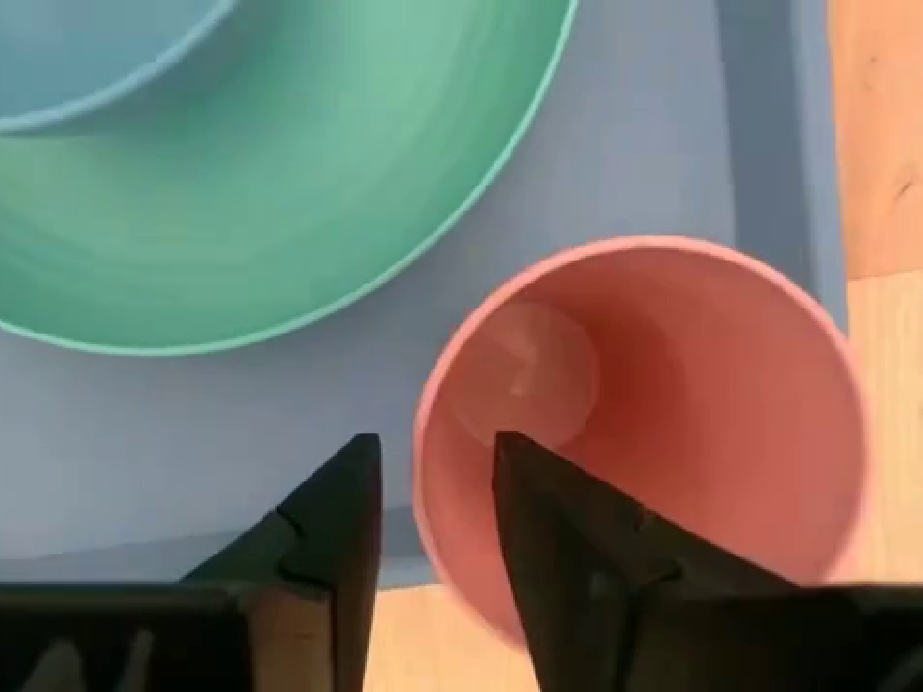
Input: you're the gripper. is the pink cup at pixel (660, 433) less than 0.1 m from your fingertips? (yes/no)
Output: yes
